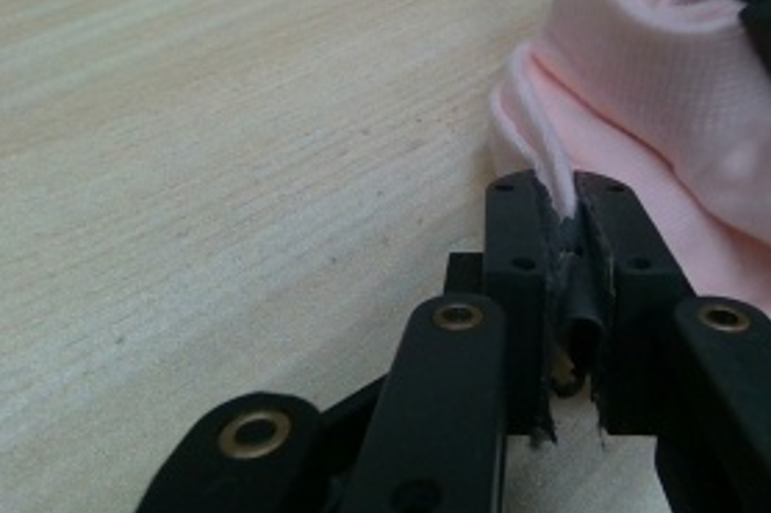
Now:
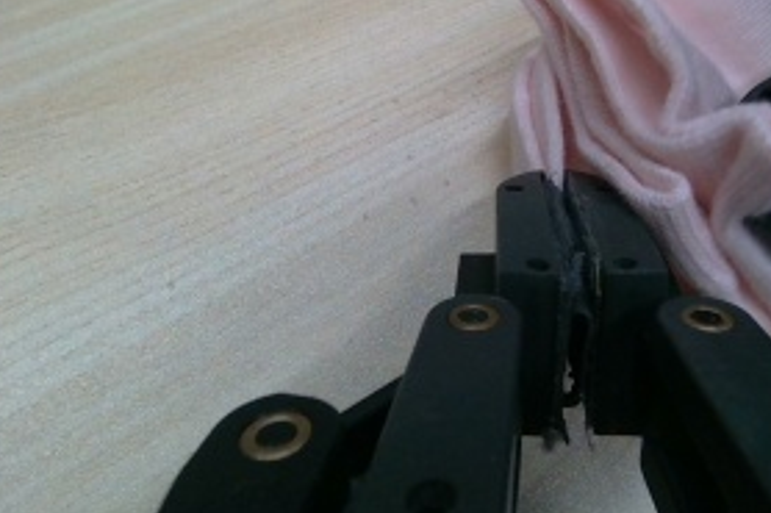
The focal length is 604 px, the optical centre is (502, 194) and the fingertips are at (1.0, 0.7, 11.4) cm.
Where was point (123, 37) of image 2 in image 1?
[71, 65]
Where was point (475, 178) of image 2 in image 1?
[450, 214]
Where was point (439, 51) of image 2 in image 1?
[412, 77]
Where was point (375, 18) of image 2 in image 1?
[344, 41]
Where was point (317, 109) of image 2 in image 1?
[281, 143]
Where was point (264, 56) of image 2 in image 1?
[226, 85]
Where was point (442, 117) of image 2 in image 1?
[415, 149]
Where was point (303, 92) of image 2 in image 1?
[266, 124]
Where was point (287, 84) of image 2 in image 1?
[248, 115]
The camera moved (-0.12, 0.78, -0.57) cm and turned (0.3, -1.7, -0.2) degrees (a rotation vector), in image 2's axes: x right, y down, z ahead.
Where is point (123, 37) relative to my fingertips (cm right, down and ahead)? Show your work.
Same point in image 1: (71, 65)
Lens distortion: small
Without the rotation = (71, 65) rotated by (-0.3, 1.7, 0.2) degrees = (98, 69)
Parallax in y = 69 − 37 = 32 px
Pixels from centre = 69 − 194 = -125 px
Depth = (focal length × move down − pixels from centre × move ahead) / parallax = (604 × 0.78 − (-125) × (-0.57)) / 32 = (471.12 − 71.25) / 32 = 399.87 / 32 = 12.5 cm
Right of the camera = (x − centre x) × depth / focal length = (123 − 502) × 12.5 / 604 = -7.8 cm
Down from the camera = (y − centre y) × depth / focal length = (37 − 194) × 12.5 / 604 = -3.2 cm
From the fingertips = (right, down, depth) − fingertips = (-7.8, -3.2, 12.5) − (1.0, 0.7, 11.4) = (-8.8, -3.9, 1.1) cm
Would the fingertips close on that exact spot? no
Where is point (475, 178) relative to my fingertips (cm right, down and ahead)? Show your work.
Same point in image 1: (450, 214)
Lens distortion: small
Without the rotation = (450, 214) rotated by (-0.3, 1.7, 0.2) degrees = (468, 217)
Parallax in y = 217 − 178 = 39 px
Pixels from centre = 217 − 194 = 23 px
Depth = (focal length × move down − pixels from centre × move ahead) / parallax = (604 × 0.78 − 23 × (-0.57)) / 39 = (471.12 − (-13.11)) / 39 = 484.23 / 39 = 12.4 cm
Right of the camera = (x − centre x) × depth / focal length = (475 − 502) × 12.4 / 604 = -0.6 cm
Down from the camera = (y − centre y) × depth / focal length = (178 − 194) × 12.4 / 604 = -0.3 cm
From the fingertips = (right, down, depth) − fingertips = (-0.6, -0.3, 12.4) − (1.0, 0.7, 11.4) = (-1.6, -1.0, 1.0) cm
Would the fingertips close on that exact spot? maybe
